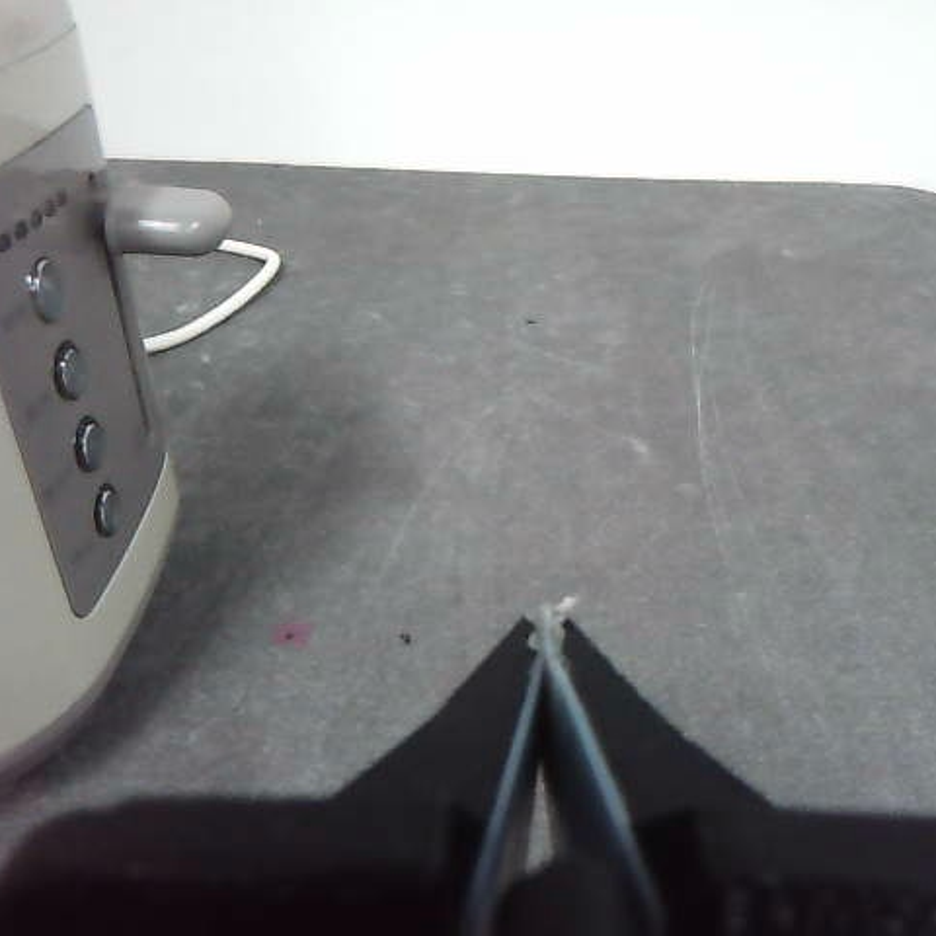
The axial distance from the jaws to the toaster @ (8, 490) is 6.1 cm.
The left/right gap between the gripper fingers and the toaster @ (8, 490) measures 11.9 cm to the left.
